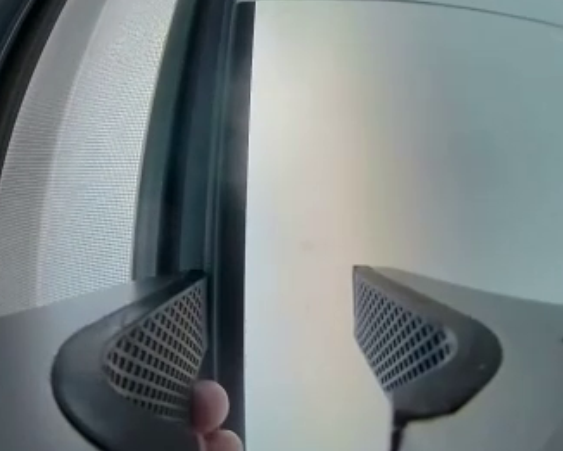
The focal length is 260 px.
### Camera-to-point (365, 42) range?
Around 17.7 cm

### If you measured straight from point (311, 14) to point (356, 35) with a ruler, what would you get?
Around 4.6 cm

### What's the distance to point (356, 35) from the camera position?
Around 17.8 cm

